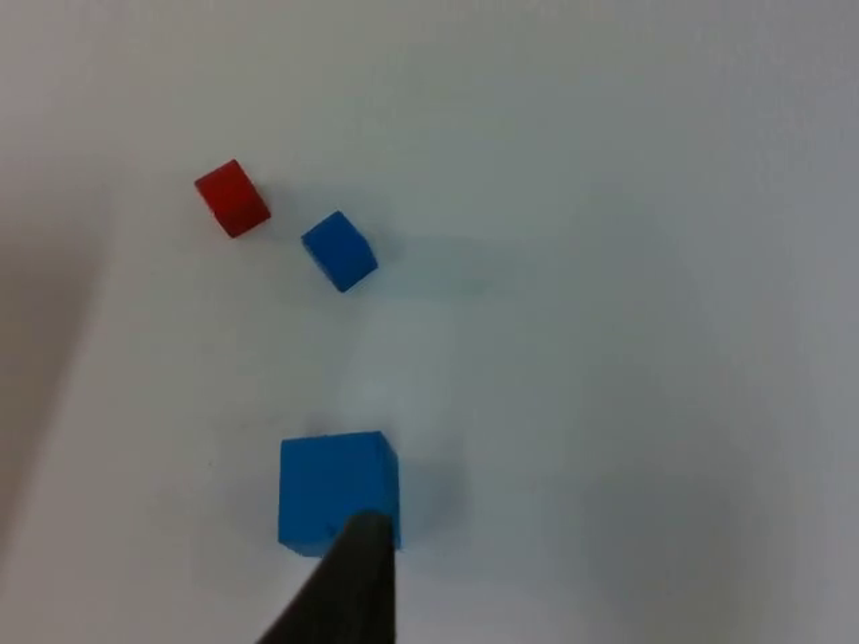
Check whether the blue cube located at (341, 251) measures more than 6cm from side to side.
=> No.
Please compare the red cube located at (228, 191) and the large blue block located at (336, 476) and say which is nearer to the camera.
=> The large blue block is closest.
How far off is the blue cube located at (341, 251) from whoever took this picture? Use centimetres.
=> 45.7cm.
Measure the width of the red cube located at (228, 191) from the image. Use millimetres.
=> Close to 27mm.
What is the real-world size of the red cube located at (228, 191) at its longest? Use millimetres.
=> close to 38mm
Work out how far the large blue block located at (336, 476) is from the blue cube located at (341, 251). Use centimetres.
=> Best guess: 13.5cm.
